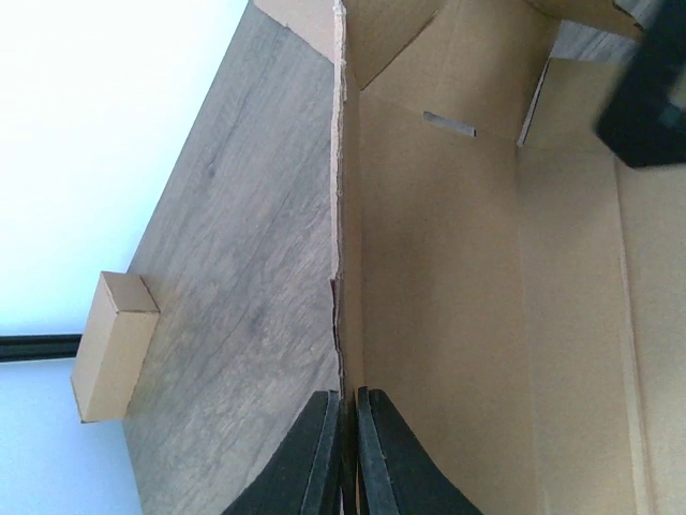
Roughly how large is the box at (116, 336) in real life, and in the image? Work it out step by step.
Real size: about 20.3 cm
Edges: (91, 421), (135, 275)
Size in pixels = sqrt((135 - 91)^2 + (421 - 275)^2) = 152 px
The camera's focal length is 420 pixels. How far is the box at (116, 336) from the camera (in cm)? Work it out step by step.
Depth = focal length * real size / size in pixels = 420 * 20.3 / 152 = 56.1 cm
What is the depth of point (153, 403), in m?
0.532
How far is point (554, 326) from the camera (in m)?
0.197
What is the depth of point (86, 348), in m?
0.573
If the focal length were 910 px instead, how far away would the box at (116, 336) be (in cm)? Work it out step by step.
Depth = focal length * real size / size in pixels = 910 * 20.3 / 152 = 121.5 cm
